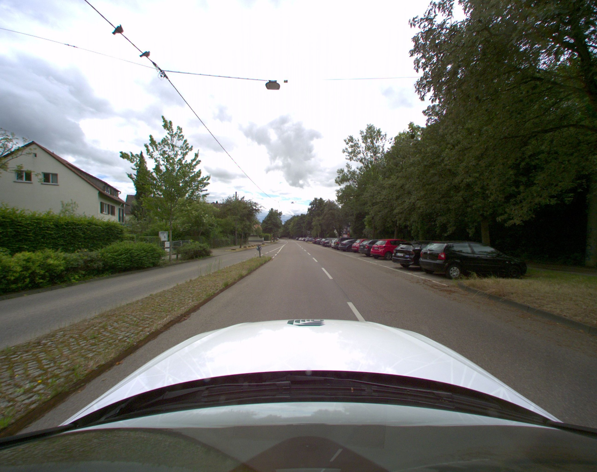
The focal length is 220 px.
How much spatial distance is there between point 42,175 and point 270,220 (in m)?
42.4

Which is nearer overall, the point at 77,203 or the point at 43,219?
the point at 43,219

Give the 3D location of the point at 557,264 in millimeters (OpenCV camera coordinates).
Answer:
(13978, 1598, 12248)

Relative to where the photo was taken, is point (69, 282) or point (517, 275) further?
point (517, 275)

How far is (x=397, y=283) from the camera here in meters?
7.56

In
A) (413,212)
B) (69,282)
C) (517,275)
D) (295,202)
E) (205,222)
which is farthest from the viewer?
(295,202)

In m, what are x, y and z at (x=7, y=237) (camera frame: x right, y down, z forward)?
(-11.50, 0.10, 8.71)

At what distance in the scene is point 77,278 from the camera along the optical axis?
7.55 meters

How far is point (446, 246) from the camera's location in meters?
8.66

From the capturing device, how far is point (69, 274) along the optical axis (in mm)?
7588

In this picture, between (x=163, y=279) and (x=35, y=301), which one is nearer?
(x=35, y=301)

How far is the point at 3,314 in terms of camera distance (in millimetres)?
4666

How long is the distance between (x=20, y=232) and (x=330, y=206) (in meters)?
44.8

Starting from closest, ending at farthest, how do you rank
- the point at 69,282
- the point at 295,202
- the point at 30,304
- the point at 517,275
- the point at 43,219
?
1. the point at 30,304
2. the point at 69,282
3. the point at 517,275
4. the point at 43,219
5. the point at 295,202

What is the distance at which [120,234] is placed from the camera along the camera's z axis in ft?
46.2

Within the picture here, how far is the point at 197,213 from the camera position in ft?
73.1

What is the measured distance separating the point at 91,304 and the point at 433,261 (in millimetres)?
10846

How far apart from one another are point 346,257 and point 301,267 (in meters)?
6.94

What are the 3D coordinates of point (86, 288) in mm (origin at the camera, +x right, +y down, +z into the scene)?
(-6981, 1702, 7203)

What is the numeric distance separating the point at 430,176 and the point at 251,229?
4029 centimetres

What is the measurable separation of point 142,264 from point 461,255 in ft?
45.3

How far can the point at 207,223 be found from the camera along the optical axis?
2393 centimetres

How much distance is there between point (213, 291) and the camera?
595cm
